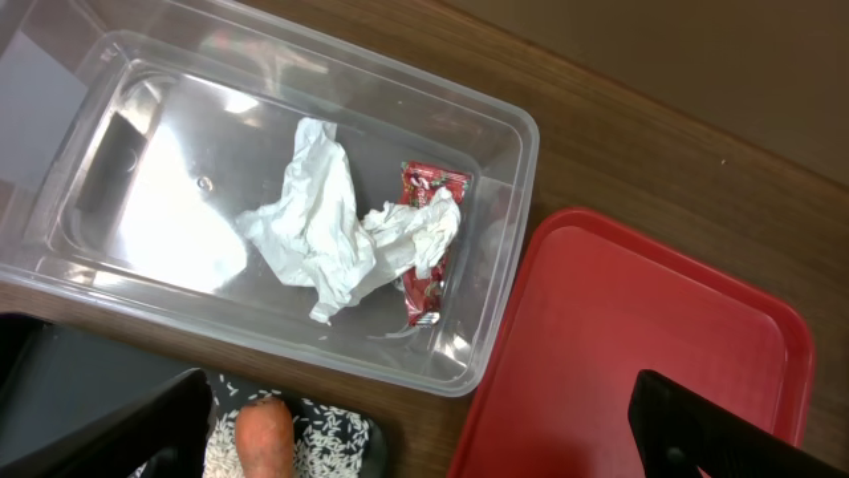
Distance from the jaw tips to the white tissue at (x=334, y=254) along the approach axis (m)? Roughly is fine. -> 0.20
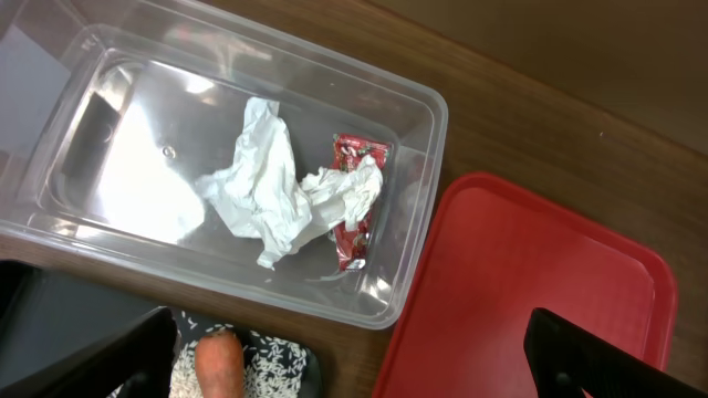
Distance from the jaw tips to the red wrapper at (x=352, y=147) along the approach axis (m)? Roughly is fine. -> 0.26
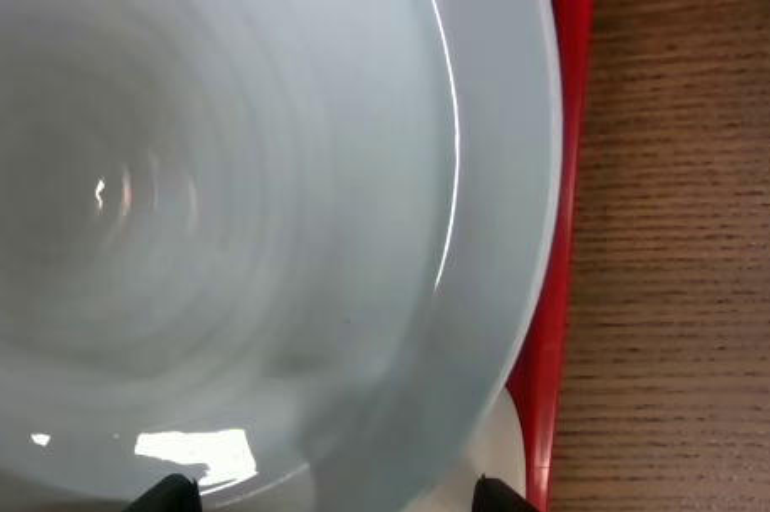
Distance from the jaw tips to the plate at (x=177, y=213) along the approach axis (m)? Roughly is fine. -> 0.04
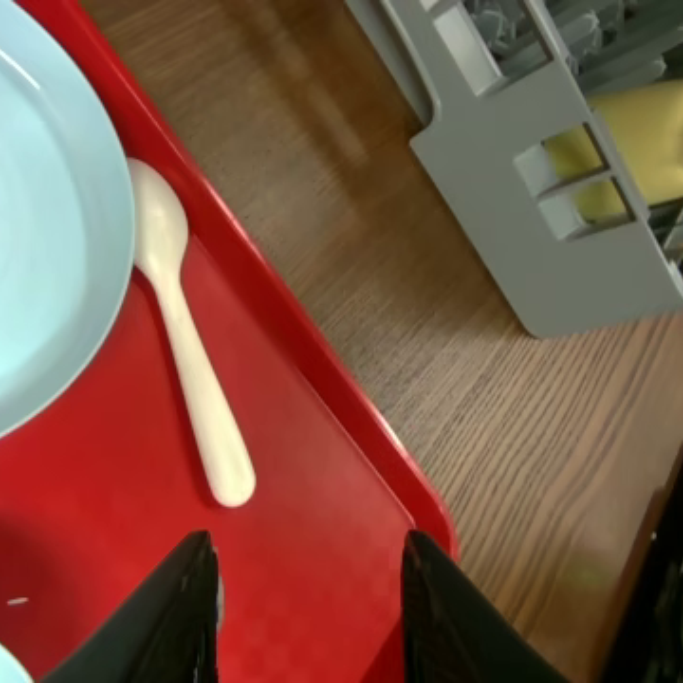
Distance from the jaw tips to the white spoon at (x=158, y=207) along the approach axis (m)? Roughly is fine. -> 0.19
